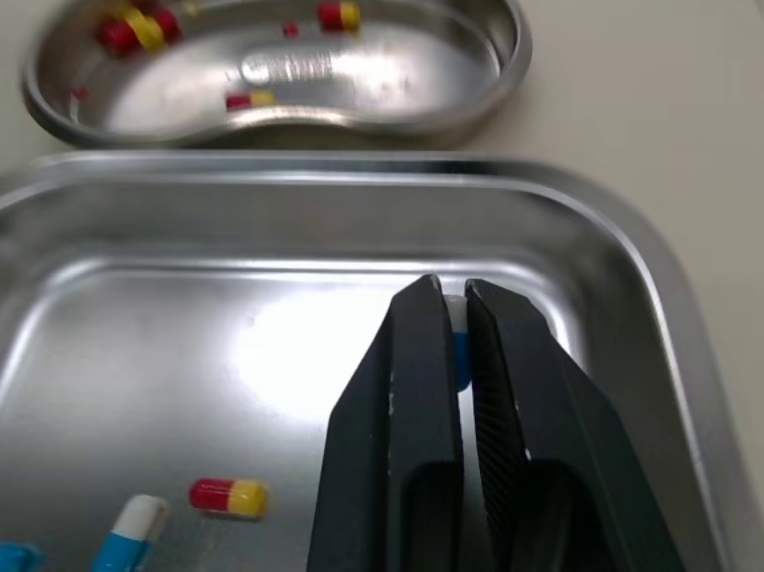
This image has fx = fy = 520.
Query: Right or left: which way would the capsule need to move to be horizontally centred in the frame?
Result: right
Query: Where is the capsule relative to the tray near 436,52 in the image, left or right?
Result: left
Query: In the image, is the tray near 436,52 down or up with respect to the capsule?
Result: up
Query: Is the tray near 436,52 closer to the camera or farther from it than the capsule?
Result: farther
